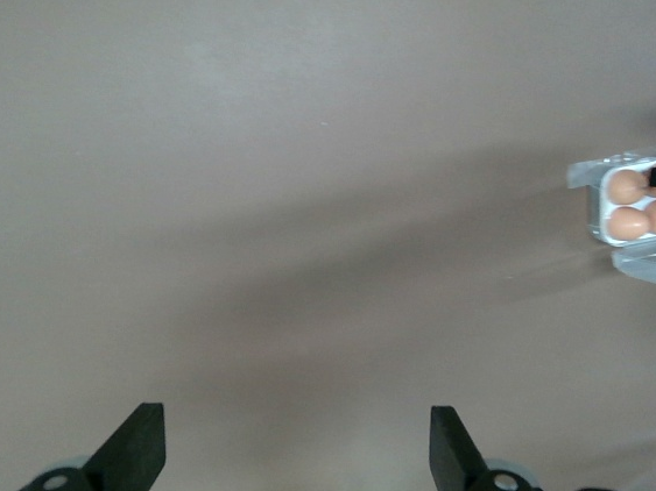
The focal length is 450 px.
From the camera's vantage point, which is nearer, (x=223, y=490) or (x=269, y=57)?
(x=269, y=57)

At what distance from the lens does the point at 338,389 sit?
58.8cm

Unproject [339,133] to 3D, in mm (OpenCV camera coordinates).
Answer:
(13, -126, 505)

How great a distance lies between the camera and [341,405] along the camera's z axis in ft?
1.952

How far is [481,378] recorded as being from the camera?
60.4 centimetres

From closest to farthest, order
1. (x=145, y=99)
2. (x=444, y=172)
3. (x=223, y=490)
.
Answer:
(x=145, y=99) → (x=444, y=172) → (x=223, y=490)

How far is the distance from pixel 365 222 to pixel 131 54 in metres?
0.310

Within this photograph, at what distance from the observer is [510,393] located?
2.015ft

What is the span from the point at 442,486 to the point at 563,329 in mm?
544

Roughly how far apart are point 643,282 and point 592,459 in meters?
0.275

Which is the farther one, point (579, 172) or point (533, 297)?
point (533, 297)

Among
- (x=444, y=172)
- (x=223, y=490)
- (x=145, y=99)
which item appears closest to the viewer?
(x=145, y=99)

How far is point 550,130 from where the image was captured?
0.527 m

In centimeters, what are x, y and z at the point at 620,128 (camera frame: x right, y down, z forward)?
(34.9, -14.0, 53.4)

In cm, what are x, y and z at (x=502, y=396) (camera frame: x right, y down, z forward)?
(23.9, 20.6, 61.4)

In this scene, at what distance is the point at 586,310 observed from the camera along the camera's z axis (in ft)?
1.945

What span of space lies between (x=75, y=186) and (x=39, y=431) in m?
0.320

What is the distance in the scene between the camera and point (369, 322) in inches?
22.36

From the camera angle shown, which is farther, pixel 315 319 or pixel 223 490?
pixel 223 490

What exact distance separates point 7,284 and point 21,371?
0.112 metres

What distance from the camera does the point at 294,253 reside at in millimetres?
536

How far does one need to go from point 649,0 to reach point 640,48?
1.93 inches

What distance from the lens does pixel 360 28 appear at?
0.479 meters
